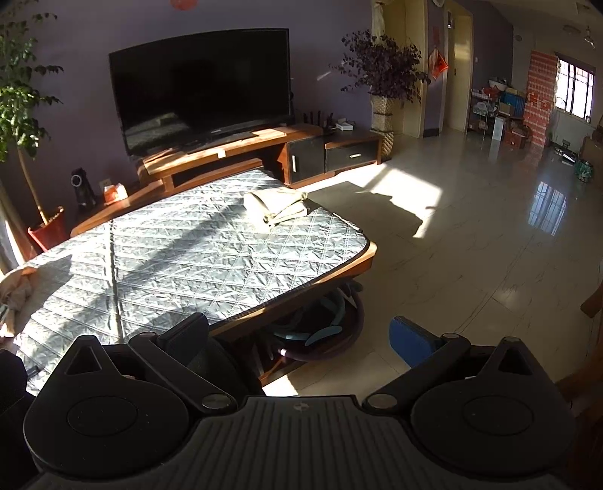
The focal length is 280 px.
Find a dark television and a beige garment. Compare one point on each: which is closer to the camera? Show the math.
Dark television: pixel (204, 87), depth ~ 130.6 cm
Beige garment: pixel (268, 208), depth ~ 79.2 cm
Depths: 79.2 < 130.6
Closer to the camera: beige garment
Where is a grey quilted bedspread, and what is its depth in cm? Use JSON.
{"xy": [185, 254], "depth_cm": 70.1}
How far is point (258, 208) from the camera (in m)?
0.794
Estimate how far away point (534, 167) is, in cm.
254.2
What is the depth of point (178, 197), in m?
0.979
